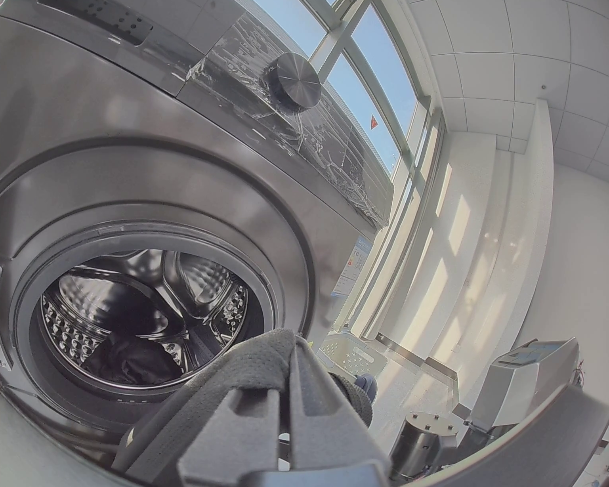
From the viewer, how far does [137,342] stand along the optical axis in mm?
311

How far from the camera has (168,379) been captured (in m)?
0.285

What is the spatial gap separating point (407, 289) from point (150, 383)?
244.0cm

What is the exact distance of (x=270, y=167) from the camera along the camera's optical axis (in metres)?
0.188

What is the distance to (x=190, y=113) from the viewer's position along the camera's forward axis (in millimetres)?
124

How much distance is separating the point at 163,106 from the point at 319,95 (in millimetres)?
148

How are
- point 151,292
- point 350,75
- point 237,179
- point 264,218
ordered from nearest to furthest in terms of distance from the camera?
point 237,179
point 264,218
point 151,292
point 350,75

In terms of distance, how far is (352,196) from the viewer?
28.2 cm

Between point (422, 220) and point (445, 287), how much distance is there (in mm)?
794

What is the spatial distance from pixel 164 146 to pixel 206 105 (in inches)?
1.83

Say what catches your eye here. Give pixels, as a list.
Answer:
- grey cloth (249, 358)

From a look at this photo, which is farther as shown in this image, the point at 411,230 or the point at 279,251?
the point at 411,230

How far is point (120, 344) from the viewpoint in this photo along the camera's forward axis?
286 millimetres

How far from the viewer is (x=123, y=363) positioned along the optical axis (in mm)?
251

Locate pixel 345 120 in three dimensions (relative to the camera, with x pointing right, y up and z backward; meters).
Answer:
(0.056, 0.159, -0.240)

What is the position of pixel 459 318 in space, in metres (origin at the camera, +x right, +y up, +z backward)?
(1.764, -0.859, -1.996)

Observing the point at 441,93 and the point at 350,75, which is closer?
the point at 350,75

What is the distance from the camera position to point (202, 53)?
10.4 centimetres
